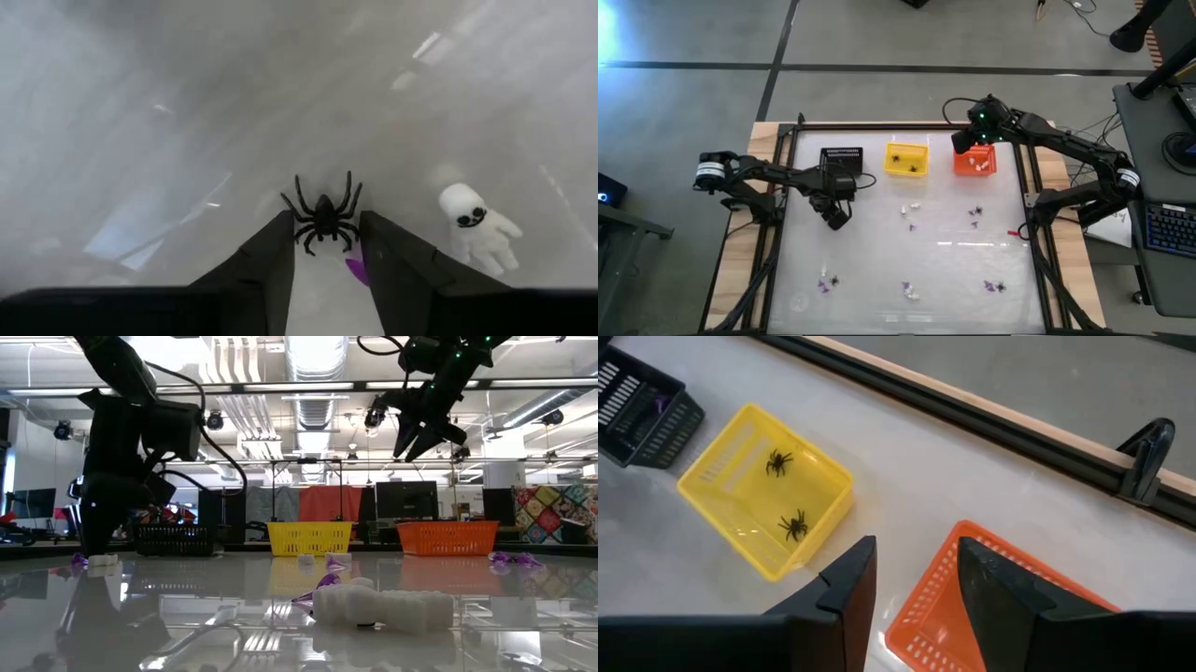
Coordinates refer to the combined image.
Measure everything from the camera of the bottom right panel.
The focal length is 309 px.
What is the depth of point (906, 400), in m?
0.341
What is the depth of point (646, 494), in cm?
37.5
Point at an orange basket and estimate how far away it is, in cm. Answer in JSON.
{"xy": [947, 618], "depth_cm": 26.9}
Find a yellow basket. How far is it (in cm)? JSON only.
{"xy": [738, 476], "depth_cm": 33.7}
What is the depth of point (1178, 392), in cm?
109.3
